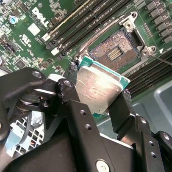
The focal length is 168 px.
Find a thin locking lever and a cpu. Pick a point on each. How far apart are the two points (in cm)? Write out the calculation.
Thin locking lever: at (170, 64), depth ≈ 24.9 cm
Cpu: at (99, 91), depth ≈ 14.8 cm
Gap across the image ≈ 12.3 cm
Depth gap = 24.9 - 14.8 = 10.1 cm
Straight-line distance = √(gap across the image² + depth gap²) = √(12.3² + 10.1²) = 15.9 cm
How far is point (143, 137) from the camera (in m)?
0.098
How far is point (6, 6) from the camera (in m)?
0.211
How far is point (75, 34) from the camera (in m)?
0.225
